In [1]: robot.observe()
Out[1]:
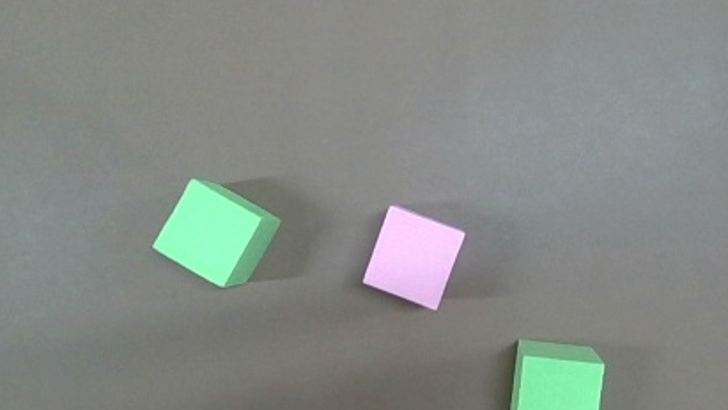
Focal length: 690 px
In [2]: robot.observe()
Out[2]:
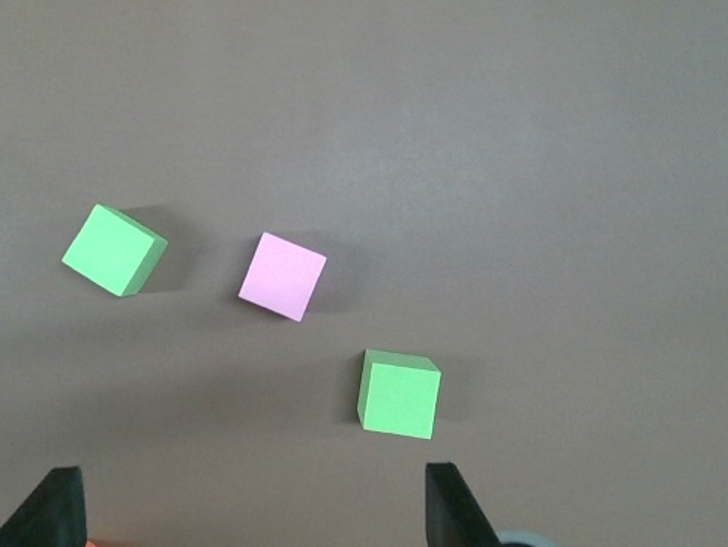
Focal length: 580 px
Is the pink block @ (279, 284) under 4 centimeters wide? No
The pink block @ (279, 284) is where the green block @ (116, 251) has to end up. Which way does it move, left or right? Right
